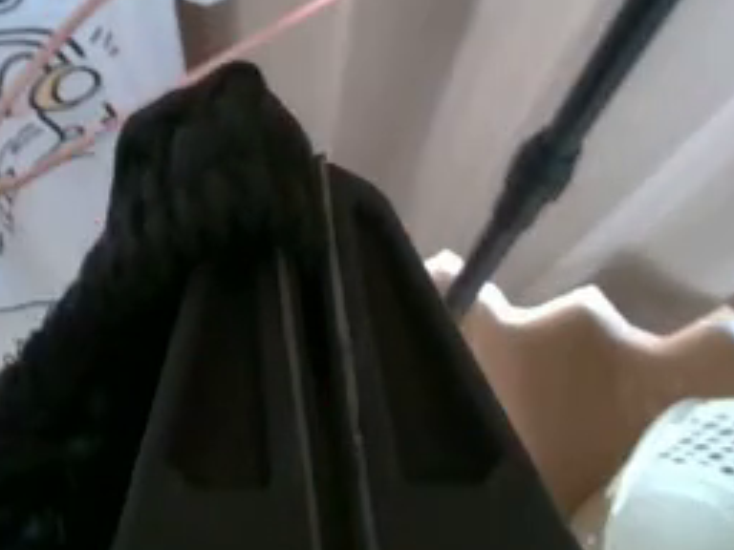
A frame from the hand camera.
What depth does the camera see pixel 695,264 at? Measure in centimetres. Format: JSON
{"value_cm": 119.6}
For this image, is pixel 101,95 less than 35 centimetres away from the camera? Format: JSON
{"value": false}
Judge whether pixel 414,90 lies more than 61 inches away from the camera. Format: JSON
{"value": false}
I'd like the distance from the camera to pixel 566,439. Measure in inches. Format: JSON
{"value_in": 53.4}
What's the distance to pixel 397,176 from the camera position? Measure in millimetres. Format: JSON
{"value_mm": 1061}
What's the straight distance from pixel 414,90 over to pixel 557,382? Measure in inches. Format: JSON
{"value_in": 24.4}
